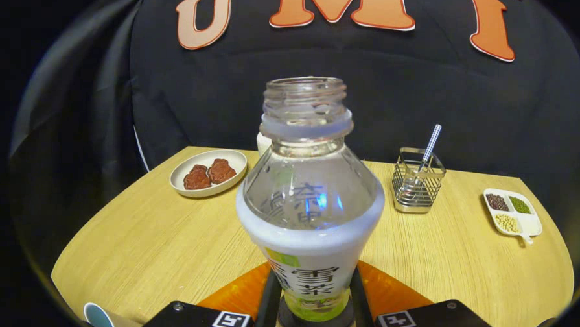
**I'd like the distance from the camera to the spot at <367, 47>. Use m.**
0.394 m

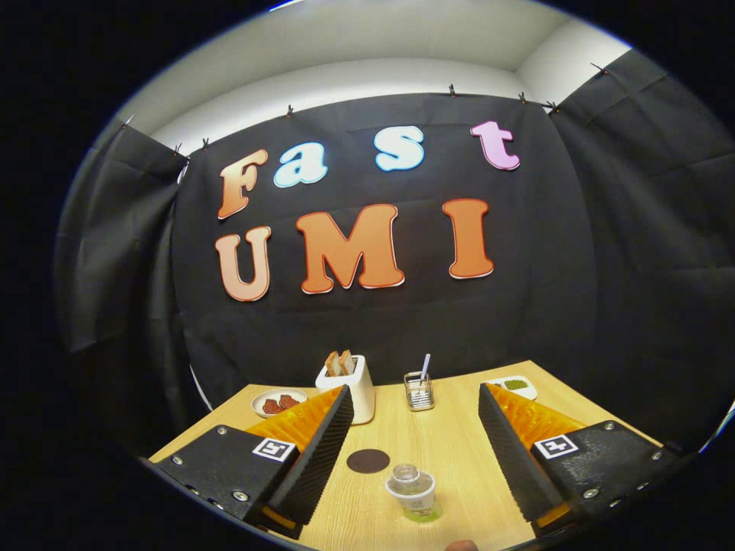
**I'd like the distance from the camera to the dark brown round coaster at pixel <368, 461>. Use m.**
0.374 m

